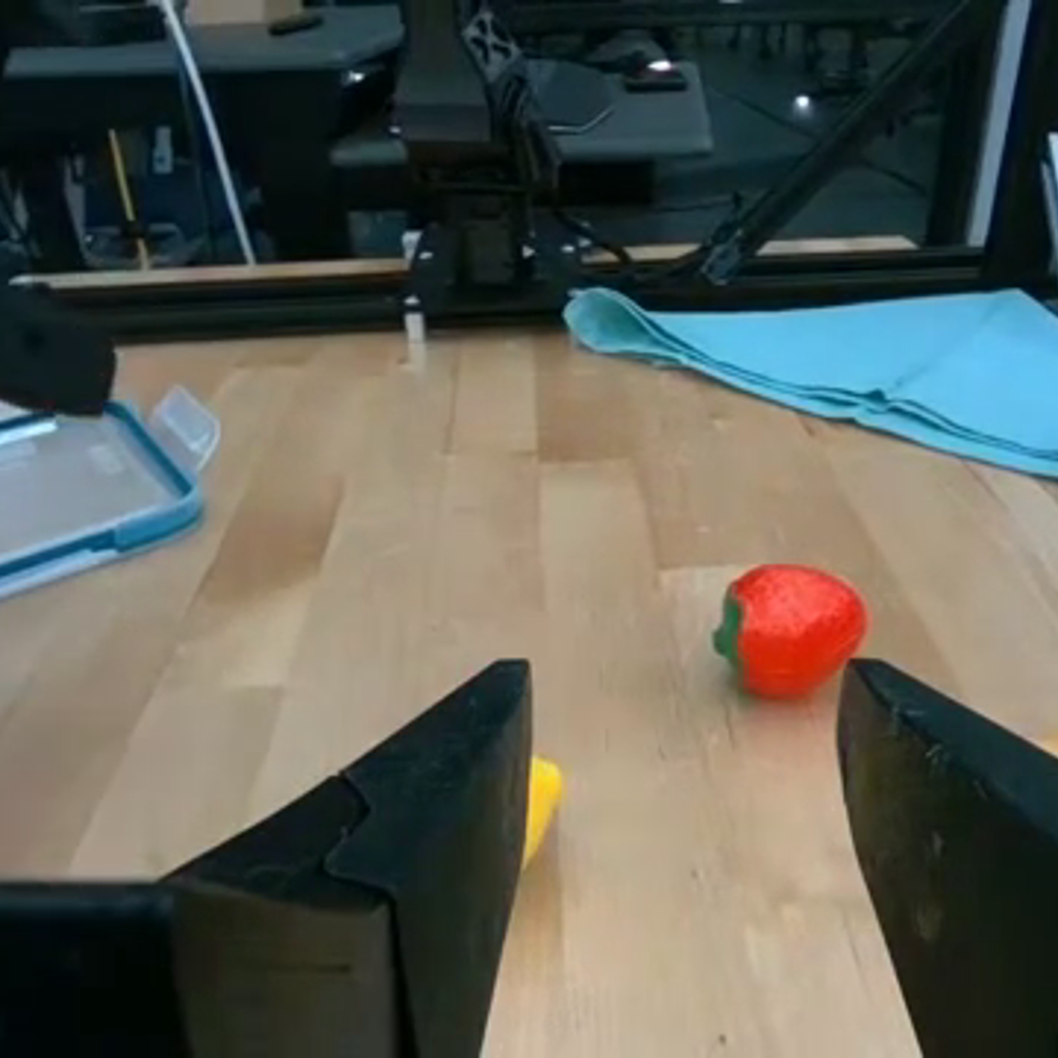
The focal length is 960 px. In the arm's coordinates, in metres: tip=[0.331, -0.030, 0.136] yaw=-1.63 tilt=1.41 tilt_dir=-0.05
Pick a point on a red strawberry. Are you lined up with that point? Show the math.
Red strawberry: at (789, 630)
Where the gripper would land if lowered straight down: below the image
Gap right in the image ~ 0.044 m
Gap up in the image ~ 0.163 m
Image right, in the arm's axes = (cos(yaw), sin(yaw)) = (cos(-1.63), sin(-1.63)) = (-0.059, -0.998)
Image up, in the arm's axes = (-sin(yaw), cos(yaw)) = (0.998, -0.059)
Move = gap right * image right + gap up * image up = 0.044 * (-0.059, -0.998) + 0.163 * (0.998, -0.059) = (0.160, -0.054) m
Target = tip + move = (0.331, -0.030) + (0.160, -0.054) = (0.491, -0.084) m
Distance to move = sqrt(0.160**2 + (-0.054)**2) = 0.169 m
Lined up (within 0.02 m)? 0.169 >= 0.02, so no
